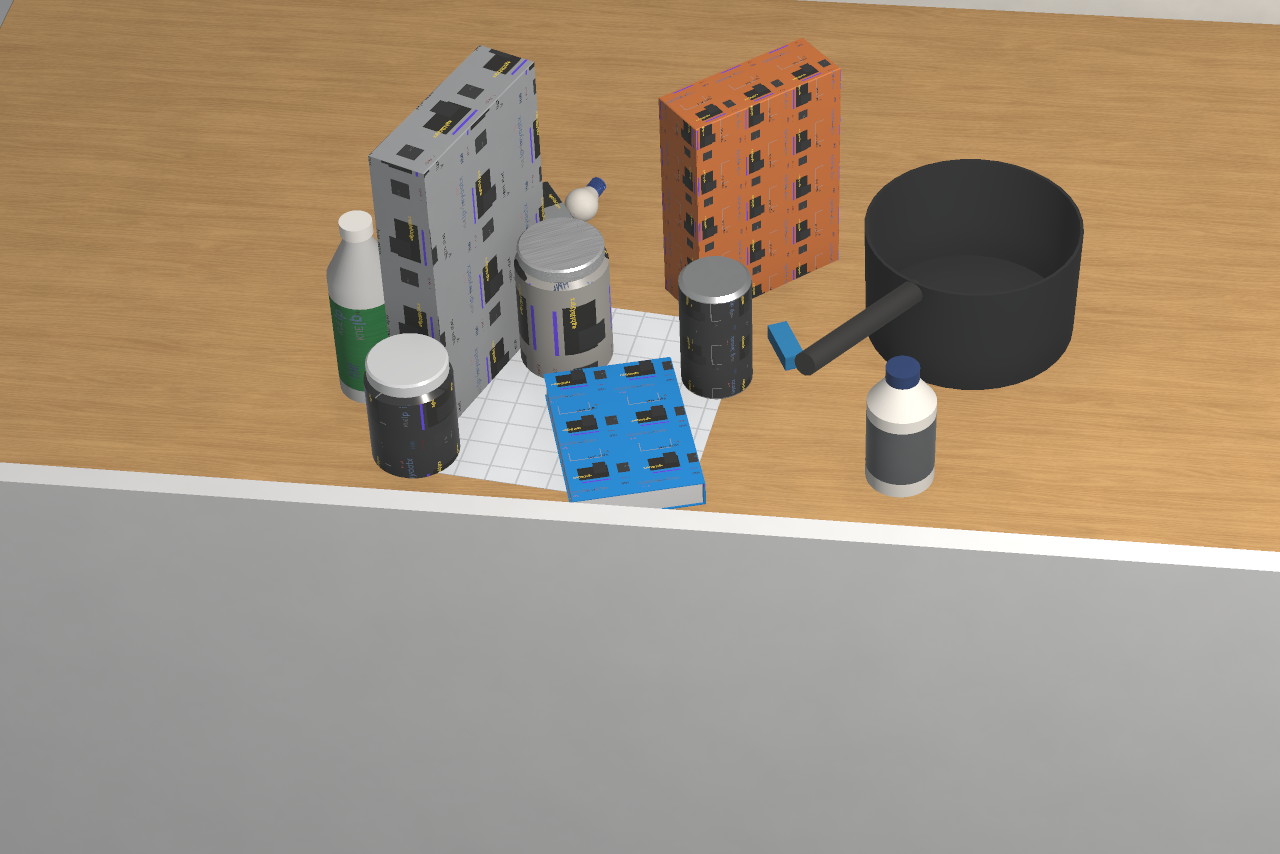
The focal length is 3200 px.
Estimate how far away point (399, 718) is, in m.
2.50
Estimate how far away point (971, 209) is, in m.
3.03
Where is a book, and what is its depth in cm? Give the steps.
Pixel: (625, 436)
Edges: (557, 448), (690, 429)
Span in the image = sqrt((690 - 557)^2 + (448 - 429)^2) = 134 px
True span ≈ 12.0 cm
Distance = focal length * true span / span in the image = 3200 * 12.0 / 134 = 286.6 cm
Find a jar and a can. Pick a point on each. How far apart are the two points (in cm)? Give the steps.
Jar: pixel (411, 406), depth ≈ 280.0 cm
Can: pixel (715, 327), depth ≈ 286.8 cm
Gap in the image plane ≈ 27.7 cm
Depth gap = 286.8 - 280.0 = 6.8 cm
Straight-line distance = sqrt(gap in the image plane^2 + depth gap^2) = sqrt(27.7^2 + 6.8^2) = 28.5 cm
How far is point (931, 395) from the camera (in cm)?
278.5
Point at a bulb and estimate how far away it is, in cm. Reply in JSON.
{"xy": [585, 200], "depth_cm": 310.9}
